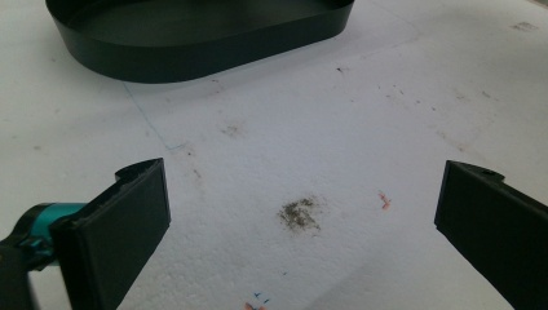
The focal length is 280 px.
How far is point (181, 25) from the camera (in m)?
0.266
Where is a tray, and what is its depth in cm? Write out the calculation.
Position in the image: (126, 29)
Edge pixels: (65, 41), (314, 41)
Apparent size = 314 - 65 = 249 px
Real size ≈ 20.8 cm
Depth = focal length × real size / apparent size = 280 × 20.8 / 249 = 23.4 cm
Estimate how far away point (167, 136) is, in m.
0.179
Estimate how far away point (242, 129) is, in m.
0.192
